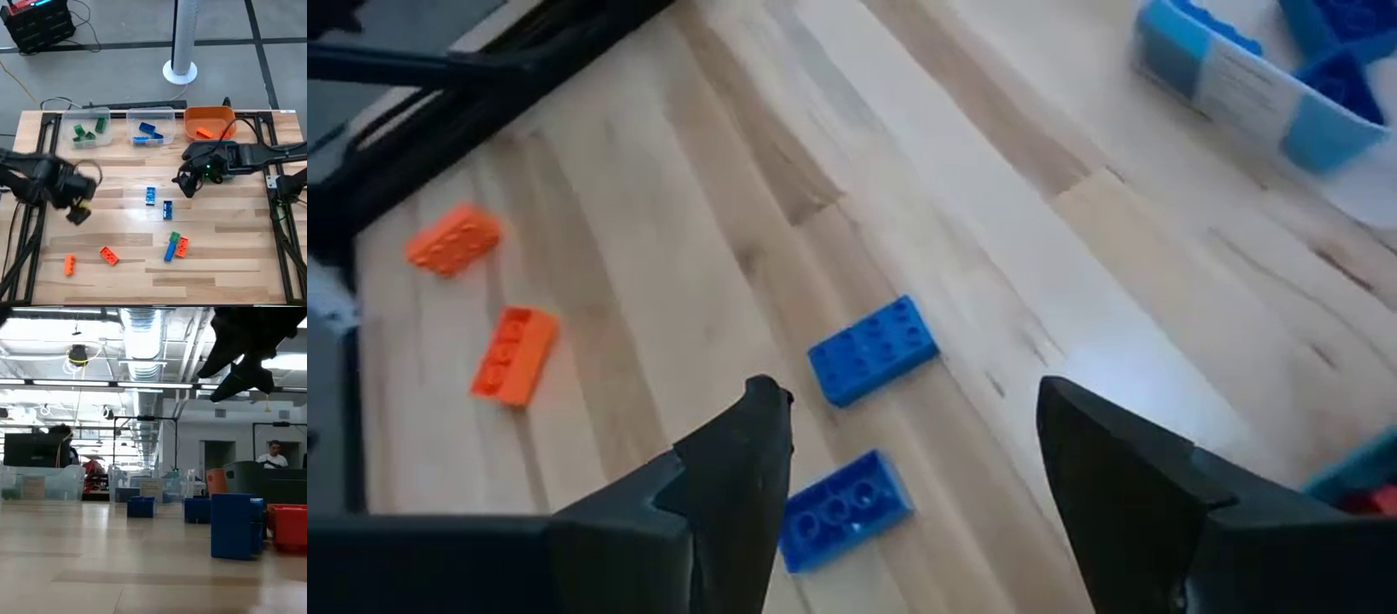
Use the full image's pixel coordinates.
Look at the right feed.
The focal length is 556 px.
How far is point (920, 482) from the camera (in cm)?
27.9
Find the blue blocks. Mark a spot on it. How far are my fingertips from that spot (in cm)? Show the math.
Where the fingertips would meet: at (915, 406), depth ≈ 10.9 cm
Blue blocks: at (844, 506), depth ≈ 26.9 cm
Forward = object depth − fingertip depth = 26.9 − 10.9 = 16.0 cm
Right of the fingertips ≈ -1.9 cm
Down from the fingertips ≈ 7.5 cm
Straight-line distance = √(forward² + right² + down²) = √(16.0² + (-1.9)² + 7.5²) = 17.8 cm
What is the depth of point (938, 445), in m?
0.283
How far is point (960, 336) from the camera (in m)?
0.300
